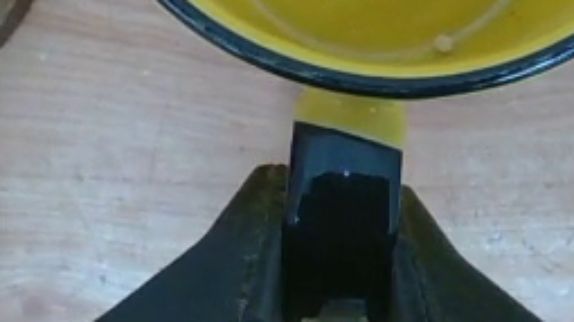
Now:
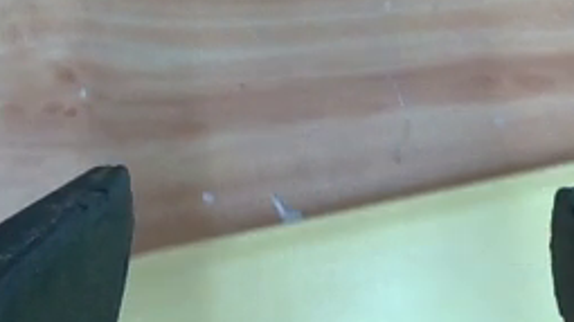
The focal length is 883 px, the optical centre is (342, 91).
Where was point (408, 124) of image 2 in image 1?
out of view
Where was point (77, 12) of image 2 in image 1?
[53, 222]
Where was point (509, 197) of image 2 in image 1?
out of view
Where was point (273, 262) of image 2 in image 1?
out of view
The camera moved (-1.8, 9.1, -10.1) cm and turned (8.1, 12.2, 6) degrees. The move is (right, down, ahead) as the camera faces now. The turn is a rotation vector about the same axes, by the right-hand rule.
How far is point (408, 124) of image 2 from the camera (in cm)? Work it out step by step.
Same point in image 1: out of view, so can't triangulate
Depth: about 30.0 cm
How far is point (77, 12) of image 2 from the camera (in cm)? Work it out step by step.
Same point in image 1: (53, 222)
Lens distortion: small
With the camera's turn undone = (53, 222) rotated by (-8.1, -12.2, -6) degrees = (-165, 419)
Shift in y = 419 - 12 = 407 px
Pixels from centre = 419 - 91 = 328 px
Depth = (focal length * move down - pixels from centre * move ahead) / shift = (883 * 9.1 - 328 * (-10.1)) / 407 = (8035.3 - (-3312.8)) / 407 = 11348.1 / 407 = 27.9 cm
